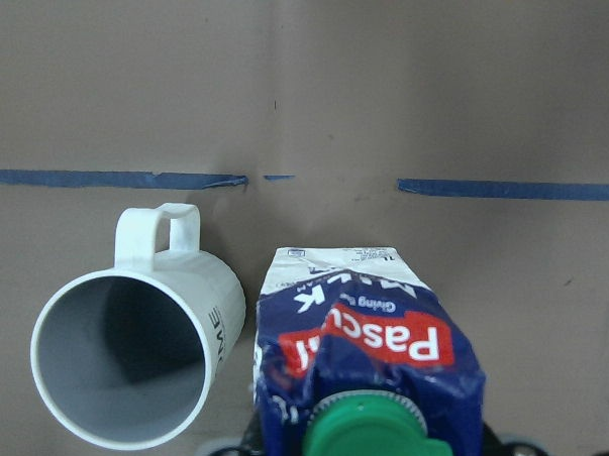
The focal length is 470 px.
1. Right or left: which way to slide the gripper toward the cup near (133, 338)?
left
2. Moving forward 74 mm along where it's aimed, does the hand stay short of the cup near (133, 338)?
yes
